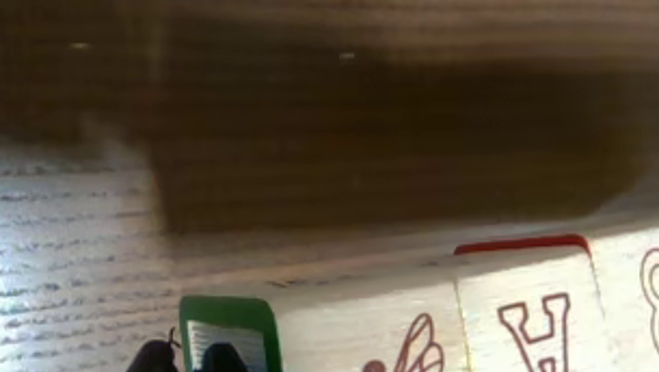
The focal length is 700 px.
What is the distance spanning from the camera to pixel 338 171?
14.3 centimetres

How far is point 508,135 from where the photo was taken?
0.166 m

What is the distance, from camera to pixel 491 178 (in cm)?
16.9

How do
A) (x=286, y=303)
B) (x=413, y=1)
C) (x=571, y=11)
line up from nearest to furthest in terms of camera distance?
(x=286, y=303) < (x=413, y=1) < (x=571, y=11)

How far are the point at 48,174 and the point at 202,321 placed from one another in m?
0.037

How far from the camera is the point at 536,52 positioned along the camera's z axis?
0.160 m

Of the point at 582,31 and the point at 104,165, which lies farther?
the point at 582,31

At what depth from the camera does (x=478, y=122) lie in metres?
0.159

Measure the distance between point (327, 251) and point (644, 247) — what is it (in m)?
0.057

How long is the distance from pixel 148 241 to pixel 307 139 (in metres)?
0.036

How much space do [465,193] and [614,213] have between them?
0.183 ft

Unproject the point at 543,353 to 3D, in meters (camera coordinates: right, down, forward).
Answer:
(0.032, 0.025, 0.118)

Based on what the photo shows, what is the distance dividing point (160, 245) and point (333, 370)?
4.7 centimetres

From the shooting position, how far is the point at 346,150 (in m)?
0.142

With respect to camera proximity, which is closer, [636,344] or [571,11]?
[636,344]

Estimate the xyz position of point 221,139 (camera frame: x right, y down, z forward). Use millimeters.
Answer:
(-20, -8, 125)

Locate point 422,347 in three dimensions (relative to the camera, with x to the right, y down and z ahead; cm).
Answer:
(1.2, 2.2, 10.4)

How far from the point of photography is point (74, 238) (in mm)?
116

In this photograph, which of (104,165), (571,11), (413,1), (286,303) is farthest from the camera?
(571,11)

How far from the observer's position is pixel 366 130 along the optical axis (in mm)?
142

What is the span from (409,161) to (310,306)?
0.065m

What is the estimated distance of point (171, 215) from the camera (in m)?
0.125

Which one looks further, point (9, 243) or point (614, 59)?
point (614, 59)
